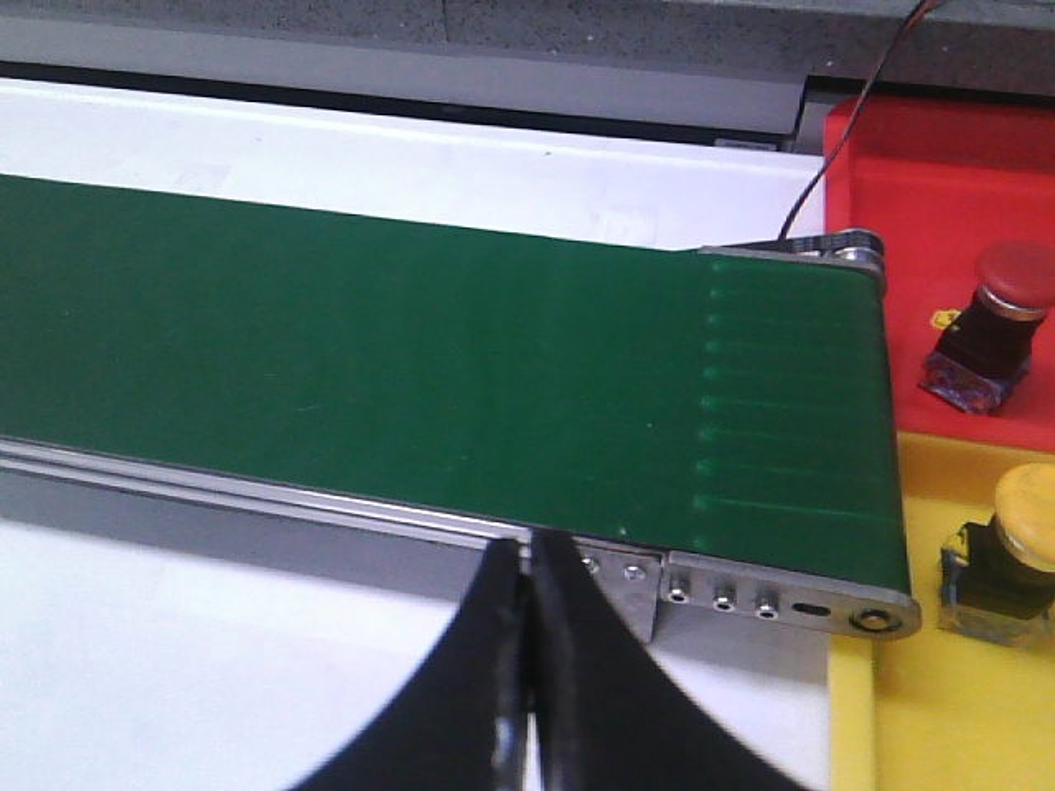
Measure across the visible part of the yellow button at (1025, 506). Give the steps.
Actual span ≈ 3.2 cm
Opposite edges: (1025, 465), (1025, 564)
Span in the image = 564 - 465 = 99 px
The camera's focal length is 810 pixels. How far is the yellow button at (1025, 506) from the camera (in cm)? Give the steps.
Distance = focal length × actual span / span in the image = 810 × 3.2 / 99 = 26.2 cm
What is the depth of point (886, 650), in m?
0.312
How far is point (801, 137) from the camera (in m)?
0.518
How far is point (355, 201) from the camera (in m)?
0.506
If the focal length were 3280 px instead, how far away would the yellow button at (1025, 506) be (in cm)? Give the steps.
Distance = focal length × actual span / span in the image = 3280 × 3.2 / 99 = 106.0 cm
